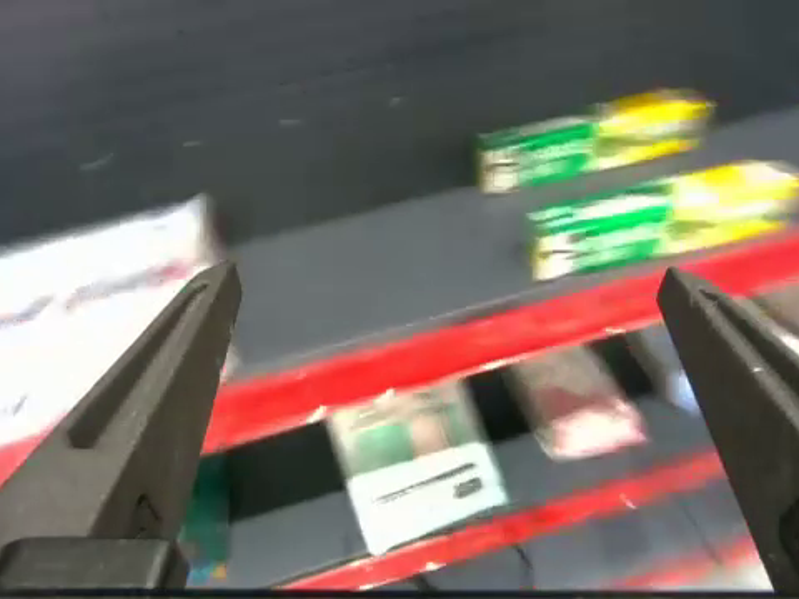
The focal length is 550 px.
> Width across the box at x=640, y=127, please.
About 4.6 centimeters across.
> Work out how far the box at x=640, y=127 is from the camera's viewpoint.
About 43.9 centimeters from the camera.
